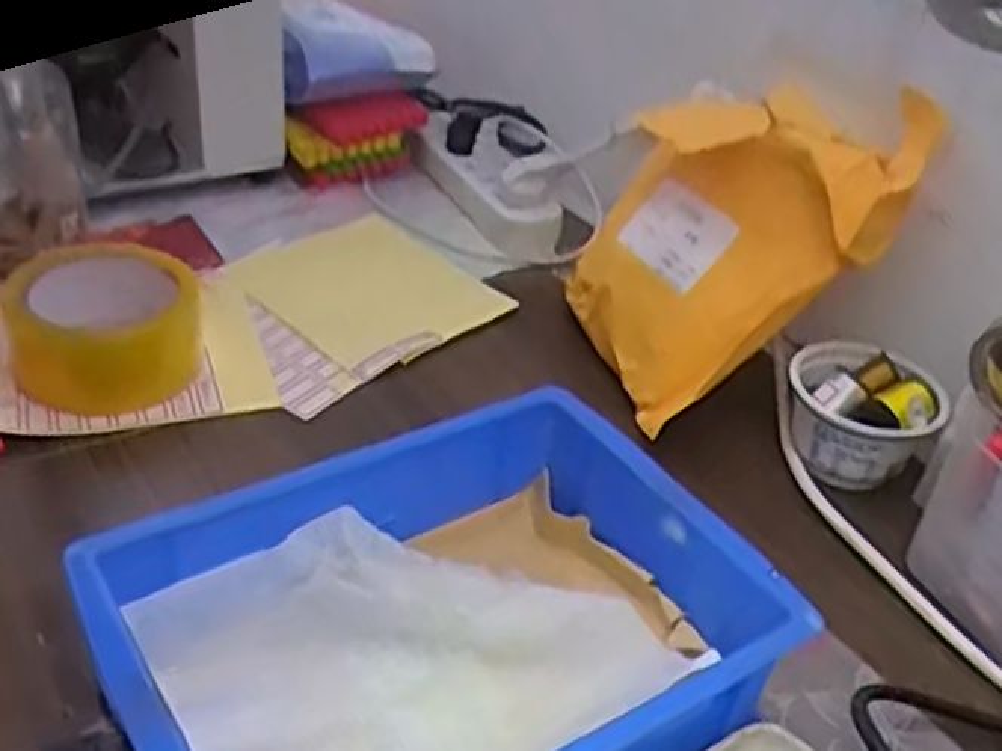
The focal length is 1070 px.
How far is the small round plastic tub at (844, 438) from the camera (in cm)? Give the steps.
Endpoints: (790, 414), (950, 414)
Real size ≈ 9.0 cm
Size in the image = 950 − 790 = 160 px
Distance from the camera = focal length × real size / size in the image = 1070 × 9.0 / 160 = 60.2 cm
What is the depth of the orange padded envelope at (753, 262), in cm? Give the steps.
Endpoints: (597, 354), (921, 92)
Real size ≈ 24.1 cm
Size in the image = √((921 − 597)² + (354 − 92)²) = 417 px
Distance from the camera = focal length × real size / size in the image = 1070 × 24.1 / 417 = 61.8 cm
